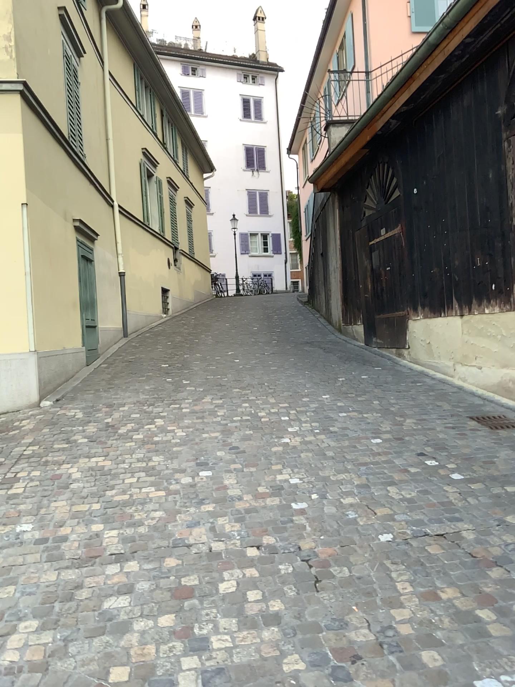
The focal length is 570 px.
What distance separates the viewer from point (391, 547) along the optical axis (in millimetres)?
3018

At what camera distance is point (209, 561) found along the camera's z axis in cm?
293

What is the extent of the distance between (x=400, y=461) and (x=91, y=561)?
7.78 feet

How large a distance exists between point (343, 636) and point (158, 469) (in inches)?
90.7

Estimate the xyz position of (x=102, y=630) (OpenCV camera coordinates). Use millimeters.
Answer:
(-653, 1204, 2385)

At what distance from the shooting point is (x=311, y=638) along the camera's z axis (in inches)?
90.0

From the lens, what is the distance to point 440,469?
4.11m

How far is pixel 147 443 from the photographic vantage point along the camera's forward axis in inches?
196

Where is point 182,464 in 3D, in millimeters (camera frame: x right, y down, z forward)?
(-590, 951, 4434)

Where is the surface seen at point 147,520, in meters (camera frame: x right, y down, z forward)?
(-0.66, 1.07, 3.43)

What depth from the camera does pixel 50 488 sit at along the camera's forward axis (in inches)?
156

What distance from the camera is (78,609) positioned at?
8.34ft

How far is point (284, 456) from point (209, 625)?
223 cm

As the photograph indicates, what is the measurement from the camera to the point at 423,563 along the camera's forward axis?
112 inches

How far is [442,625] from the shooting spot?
7.72 ft
